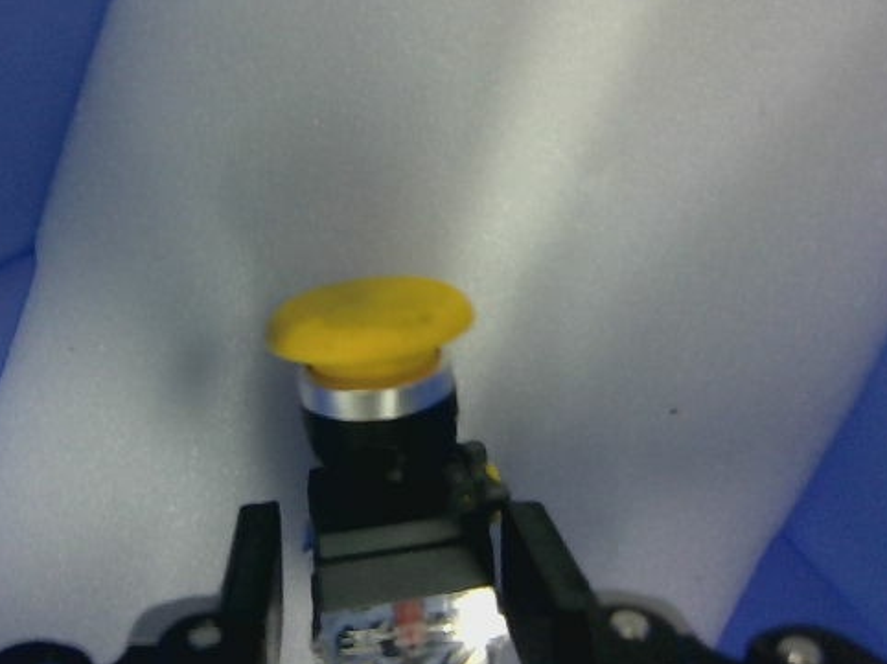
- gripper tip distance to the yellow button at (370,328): 4 centimetres
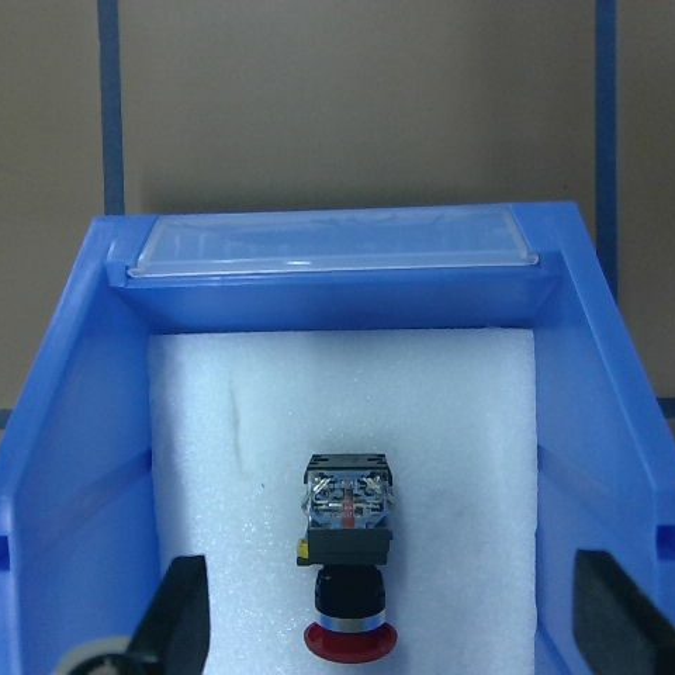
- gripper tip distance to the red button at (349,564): 11 centimetres
